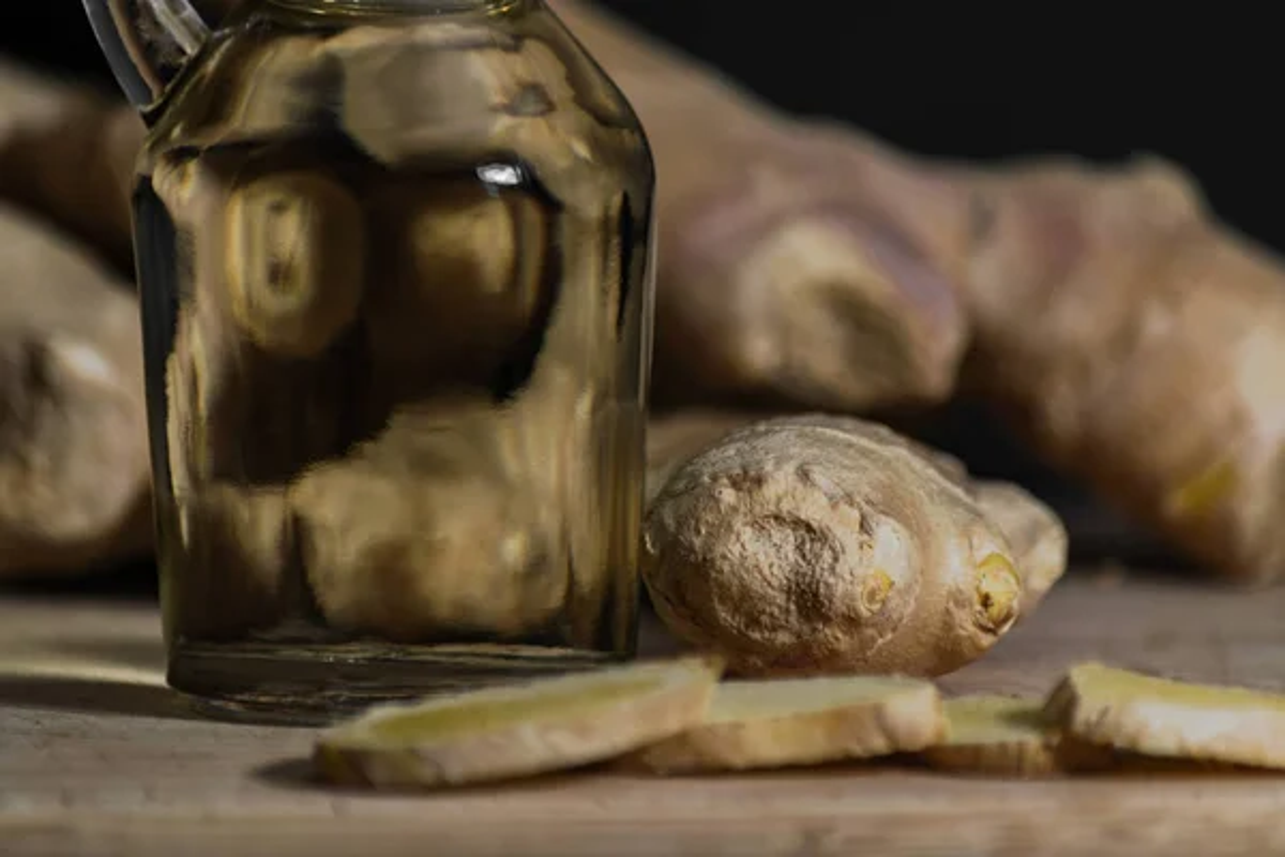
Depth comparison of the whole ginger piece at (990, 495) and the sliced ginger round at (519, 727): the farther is the whole ginger piece.
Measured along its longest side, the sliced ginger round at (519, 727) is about 3.8 cm.
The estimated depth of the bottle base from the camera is 36.2 cm.
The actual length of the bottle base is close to 4.8 cm.
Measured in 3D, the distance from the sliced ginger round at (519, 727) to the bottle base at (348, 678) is 4.1 cm.
